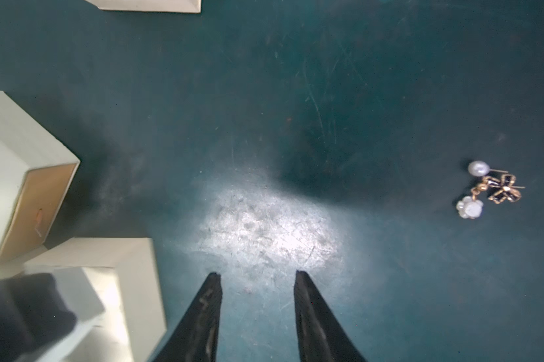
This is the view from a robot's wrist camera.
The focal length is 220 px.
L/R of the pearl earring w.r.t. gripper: right
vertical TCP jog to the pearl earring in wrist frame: up: 2.3 cm
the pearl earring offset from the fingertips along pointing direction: 4.1 cm
